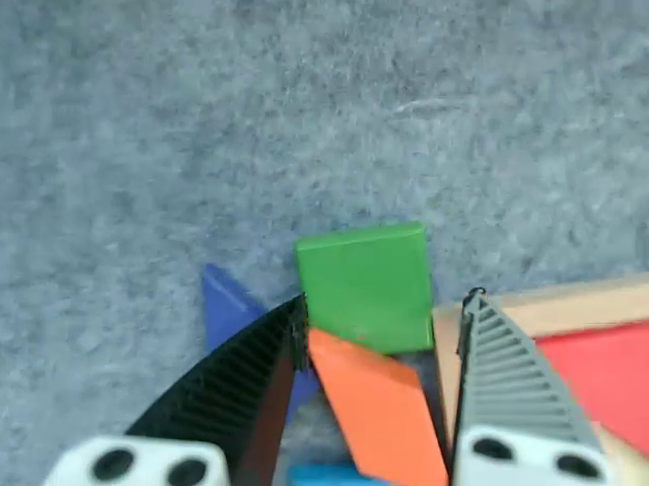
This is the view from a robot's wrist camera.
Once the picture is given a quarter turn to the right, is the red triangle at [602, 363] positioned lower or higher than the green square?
lower
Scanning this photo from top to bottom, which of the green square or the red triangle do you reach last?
the red triangle
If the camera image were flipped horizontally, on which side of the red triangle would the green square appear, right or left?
right
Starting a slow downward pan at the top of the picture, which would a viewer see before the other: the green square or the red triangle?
the green square
